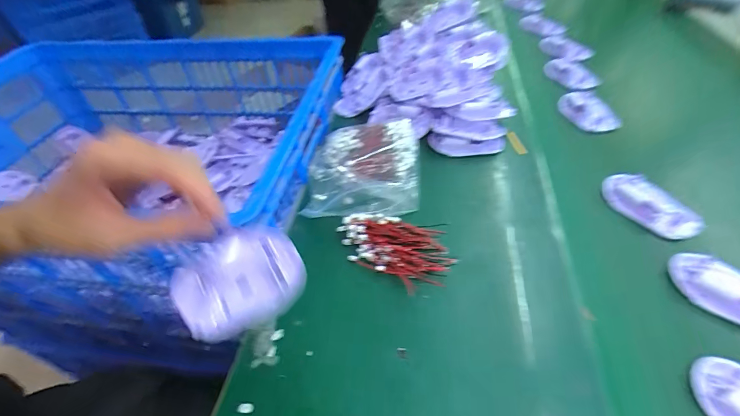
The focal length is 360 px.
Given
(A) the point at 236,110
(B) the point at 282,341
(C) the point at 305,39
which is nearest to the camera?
(B) the point at 282,341

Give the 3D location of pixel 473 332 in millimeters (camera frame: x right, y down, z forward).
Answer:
(91, 109, 320)

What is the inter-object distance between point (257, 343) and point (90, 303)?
1.198 ft

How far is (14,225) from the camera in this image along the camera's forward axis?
0.230 m

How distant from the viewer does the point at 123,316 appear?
550 millimetres

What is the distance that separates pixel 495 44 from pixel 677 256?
37.8 centimetres

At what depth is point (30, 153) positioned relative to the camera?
707 mm

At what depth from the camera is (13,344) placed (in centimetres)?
66.2

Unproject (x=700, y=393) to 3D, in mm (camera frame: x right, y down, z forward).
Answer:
(247, 138, 273)

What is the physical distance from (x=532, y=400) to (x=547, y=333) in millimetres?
62

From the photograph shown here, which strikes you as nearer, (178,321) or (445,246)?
(445,246)

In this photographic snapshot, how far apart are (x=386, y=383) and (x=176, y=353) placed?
0.505 m

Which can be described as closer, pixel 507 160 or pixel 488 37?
pixel 507 160

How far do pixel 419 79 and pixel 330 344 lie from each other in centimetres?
40.5

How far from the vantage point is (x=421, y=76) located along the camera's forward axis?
0.557 m

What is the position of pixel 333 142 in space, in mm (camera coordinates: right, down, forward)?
(-49, -88, 489)

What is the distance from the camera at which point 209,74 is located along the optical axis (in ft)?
2.310

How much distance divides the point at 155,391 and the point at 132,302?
0.148 meters

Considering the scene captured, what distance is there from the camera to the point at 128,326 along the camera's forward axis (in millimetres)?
574

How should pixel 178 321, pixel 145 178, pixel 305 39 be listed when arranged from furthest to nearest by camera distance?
pixel 305 39 → pixel 178 321 → pixel 145 178

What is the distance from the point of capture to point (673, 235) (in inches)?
14.89

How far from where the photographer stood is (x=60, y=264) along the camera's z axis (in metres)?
0.464

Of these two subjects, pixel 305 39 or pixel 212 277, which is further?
pixel 305 39
